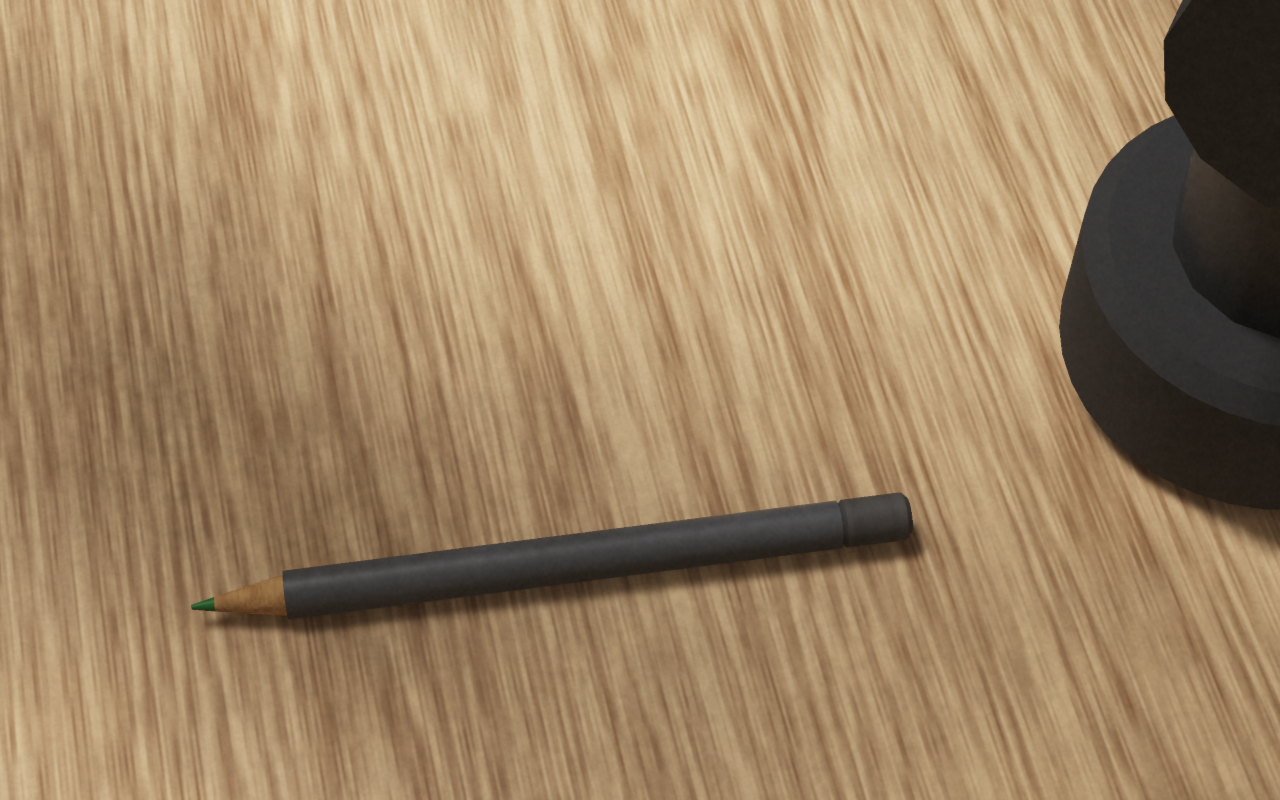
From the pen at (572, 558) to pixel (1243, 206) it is 5.1 inches.
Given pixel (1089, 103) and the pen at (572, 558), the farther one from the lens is pixel (1089, 103).
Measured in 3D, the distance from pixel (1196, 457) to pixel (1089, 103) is 3.8 inches.
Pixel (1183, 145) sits 17.0 inches from the camera.
